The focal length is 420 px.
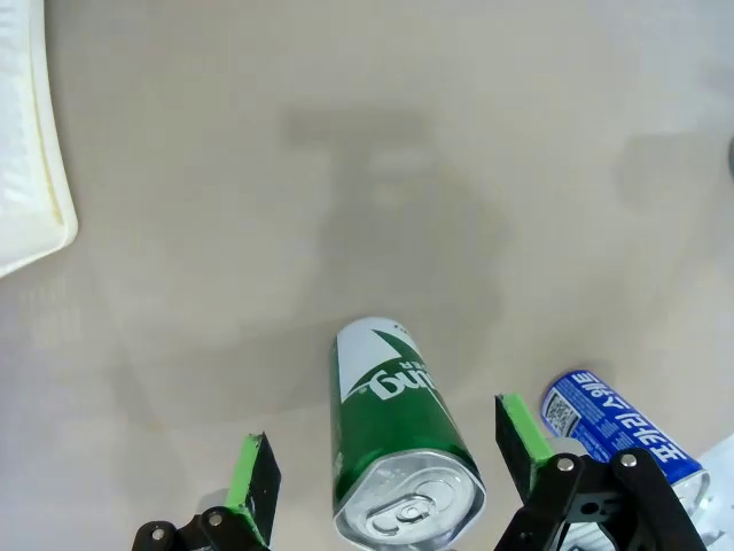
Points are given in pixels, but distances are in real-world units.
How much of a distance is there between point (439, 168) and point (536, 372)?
0.504 ft

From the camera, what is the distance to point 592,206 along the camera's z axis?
0.788 ft

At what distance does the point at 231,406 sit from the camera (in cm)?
23.7

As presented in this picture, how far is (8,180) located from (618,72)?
38.8cm

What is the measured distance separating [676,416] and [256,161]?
43.4 centimetres

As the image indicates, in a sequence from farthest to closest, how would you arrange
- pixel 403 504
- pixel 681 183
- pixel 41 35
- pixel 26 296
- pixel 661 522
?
pixel 681 183, pixel 26 296, pixel 41 35, pixel 403 504, pixel 661 522

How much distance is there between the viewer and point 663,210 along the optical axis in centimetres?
25.1

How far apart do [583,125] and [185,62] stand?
0.782 ft

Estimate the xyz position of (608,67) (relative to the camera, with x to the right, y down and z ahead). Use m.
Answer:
(0.166, -0.146, 0.217)

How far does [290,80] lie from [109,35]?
0.365ft

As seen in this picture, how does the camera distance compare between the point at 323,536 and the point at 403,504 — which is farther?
the point at 323,536

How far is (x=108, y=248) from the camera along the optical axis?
0.203m

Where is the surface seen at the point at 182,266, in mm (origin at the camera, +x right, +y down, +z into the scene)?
(-97, -10, 213)

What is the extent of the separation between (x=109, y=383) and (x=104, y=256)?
8.1cm

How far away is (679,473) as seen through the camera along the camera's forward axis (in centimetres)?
15.8

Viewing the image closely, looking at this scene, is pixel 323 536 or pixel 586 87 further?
pixel 323 536

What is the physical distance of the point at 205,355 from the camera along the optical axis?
0.227 m

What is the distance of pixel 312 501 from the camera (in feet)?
0.868

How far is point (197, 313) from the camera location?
0.220 meters

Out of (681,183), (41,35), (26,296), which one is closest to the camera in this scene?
(41,35)

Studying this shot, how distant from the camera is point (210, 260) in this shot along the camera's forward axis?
21.4cm

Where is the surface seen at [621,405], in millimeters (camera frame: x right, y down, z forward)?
(168, 78, 224)

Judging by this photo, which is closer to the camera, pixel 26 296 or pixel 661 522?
pixel 661 522
